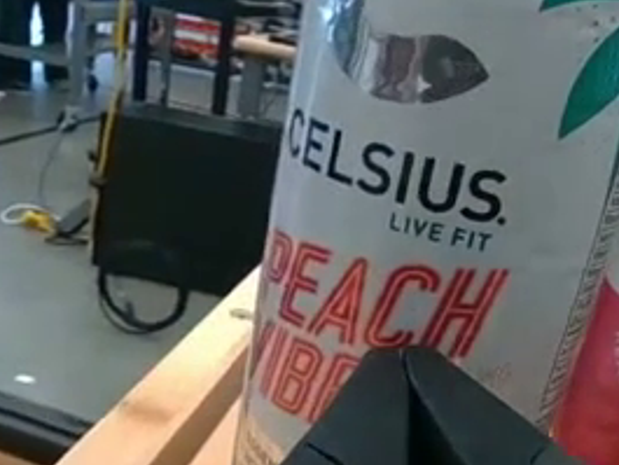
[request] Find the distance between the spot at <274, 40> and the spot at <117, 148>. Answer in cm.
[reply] 69 centimetres
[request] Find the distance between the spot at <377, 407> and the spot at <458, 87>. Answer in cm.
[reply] 4 centimetres
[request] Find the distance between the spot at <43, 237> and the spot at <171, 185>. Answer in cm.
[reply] 67 centimetres
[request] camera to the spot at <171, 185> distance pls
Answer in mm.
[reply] 2417 millimetres
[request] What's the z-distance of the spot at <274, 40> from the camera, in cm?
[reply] 266 centimetres
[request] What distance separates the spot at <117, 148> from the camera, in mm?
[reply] 2386 millimetres
